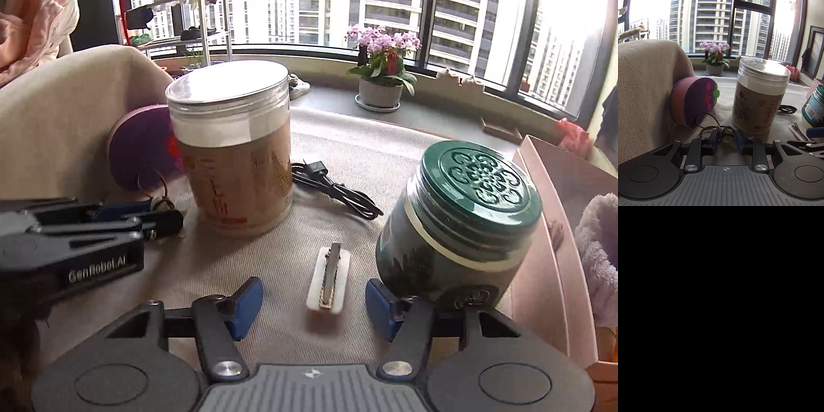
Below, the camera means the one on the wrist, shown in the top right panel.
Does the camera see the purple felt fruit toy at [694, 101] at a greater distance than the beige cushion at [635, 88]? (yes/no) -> yes
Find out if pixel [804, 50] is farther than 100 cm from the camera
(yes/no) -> yes
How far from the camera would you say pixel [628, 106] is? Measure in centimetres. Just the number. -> 7.6
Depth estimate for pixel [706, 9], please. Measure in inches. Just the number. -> 57.8
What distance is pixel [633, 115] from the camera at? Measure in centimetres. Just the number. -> 8.3
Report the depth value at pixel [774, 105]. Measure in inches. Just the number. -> 6.0
